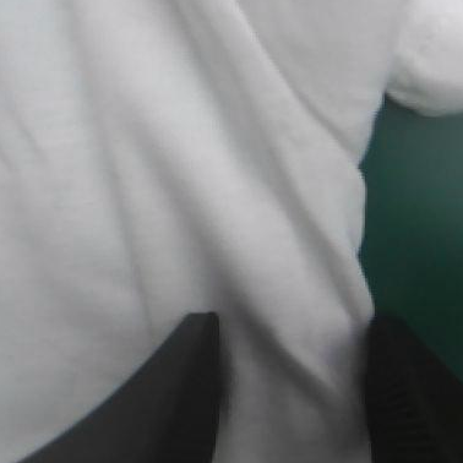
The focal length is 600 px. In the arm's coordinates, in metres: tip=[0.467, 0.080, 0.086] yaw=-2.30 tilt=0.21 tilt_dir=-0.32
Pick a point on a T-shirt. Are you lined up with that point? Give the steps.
T-shirt: at (135, 112)
Going straight down, the gripper lands at: (294, 358)
Error right in the picture ≈ -0.032 m
Error up in the picture ≈ 0.048 m
Picture right, in the arm's axes = (cos(yaw), sin(yaw)) = (cos(-2.30), sin(-2.30)) = (-0.666, -0.746)
Picture up, in the arm's axes = (-sin(yaw), cos(yaw)) = (0.746, -0.666)
Move = error right × picture right + error up × picture up = -0.032 × (-0.666, -0.746) + 0.048 × (0.746, -0.666) = (0.057, -0.008) m
Target = tip + move = (0.467, 0.080) + (0.057, -0.008) = (0.524, 0.072) m
Distance to move = √(0.057² + (-0.008)²) = 0.058 m
Lined up (within 0.02 m)? 0.058 ≥ 0.02, so no
